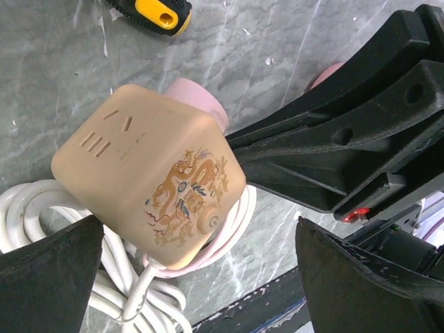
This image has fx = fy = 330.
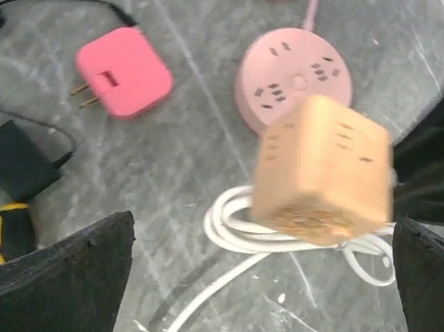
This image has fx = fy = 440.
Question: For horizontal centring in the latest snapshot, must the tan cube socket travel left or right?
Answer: Left

